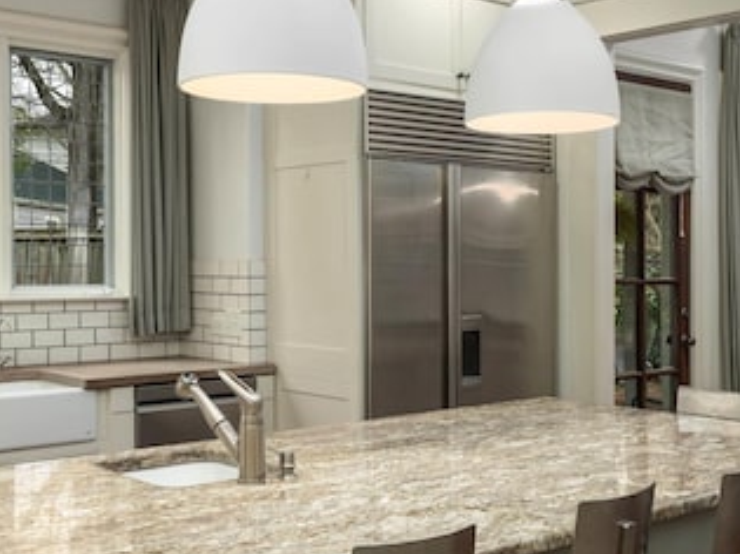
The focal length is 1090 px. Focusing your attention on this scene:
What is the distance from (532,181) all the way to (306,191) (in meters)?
1.18

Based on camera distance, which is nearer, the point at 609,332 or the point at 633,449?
the point at 633,449

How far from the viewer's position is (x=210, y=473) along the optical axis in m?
2.91

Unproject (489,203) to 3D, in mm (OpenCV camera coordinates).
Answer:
(565, -350, 5172)

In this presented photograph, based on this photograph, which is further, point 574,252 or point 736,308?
point 736,308

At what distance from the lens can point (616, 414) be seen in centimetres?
377

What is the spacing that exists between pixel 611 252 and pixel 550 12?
2850 millimetres

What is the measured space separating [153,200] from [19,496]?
3.00m

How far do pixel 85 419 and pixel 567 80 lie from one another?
8.51 ft

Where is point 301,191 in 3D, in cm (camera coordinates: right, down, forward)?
(-31, -39, 496)

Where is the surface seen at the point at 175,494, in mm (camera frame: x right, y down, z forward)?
(-435, 484, 2435)

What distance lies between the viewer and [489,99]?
2.89m

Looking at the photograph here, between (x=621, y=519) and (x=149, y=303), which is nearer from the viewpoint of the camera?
(x=621, y=519)

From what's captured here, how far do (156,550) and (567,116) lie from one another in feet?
5.74

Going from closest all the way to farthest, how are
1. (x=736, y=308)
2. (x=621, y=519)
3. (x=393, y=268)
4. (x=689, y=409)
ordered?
(x=621, y=519), (x=689, y=409), (x=393, y=268), (x=736, y=308)

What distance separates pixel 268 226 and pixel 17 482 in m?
2.73

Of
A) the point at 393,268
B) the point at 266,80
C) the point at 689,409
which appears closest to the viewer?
the point at 266,80

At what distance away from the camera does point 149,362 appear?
5.26 meters

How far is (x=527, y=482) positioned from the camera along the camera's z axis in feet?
8.49

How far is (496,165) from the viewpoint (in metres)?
5.23

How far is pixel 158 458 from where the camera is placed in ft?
9.56

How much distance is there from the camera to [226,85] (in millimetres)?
2642

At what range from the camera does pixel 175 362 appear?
5.20 metres
